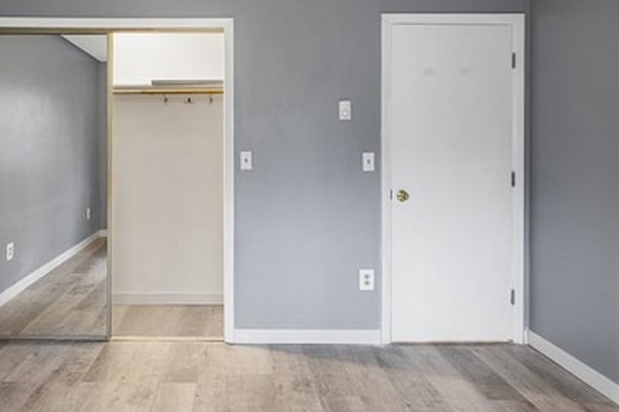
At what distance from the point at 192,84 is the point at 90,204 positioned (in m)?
1.13

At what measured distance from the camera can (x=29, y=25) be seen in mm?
3100

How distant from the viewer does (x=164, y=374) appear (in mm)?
2980

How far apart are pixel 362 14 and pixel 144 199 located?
6.65ft

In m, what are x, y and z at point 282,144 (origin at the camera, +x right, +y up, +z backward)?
(-0.17, 0.38, -3.37)

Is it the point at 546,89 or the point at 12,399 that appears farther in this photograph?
the point at 546,89

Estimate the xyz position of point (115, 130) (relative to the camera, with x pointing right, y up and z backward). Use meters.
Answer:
(-1.43, 0.55, -3.92)

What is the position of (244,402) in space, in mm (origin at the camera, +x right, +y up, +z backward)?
(-321, -924, -2709)

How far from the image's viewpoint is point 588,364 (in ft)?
10.3

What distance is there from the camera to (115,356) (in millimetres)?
3183

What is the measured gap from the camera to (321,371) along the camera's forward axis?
3120mm

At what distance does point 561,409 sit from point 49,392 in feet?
7.95

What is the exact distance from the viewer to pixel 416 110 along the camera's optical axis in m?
3.44

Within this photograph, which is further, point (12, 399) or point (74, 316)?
point (74, 316)

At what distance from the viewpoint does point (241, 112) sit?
3316 mm

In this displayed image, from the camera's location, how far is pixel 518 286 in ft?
11.9

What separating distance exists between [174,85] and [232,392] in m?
2.17

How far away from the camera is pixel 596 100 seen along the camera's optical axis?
2941 millimetres

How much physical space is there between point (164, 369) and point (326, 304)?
1036 millimetres

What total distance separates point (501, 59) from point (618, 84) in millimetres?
822
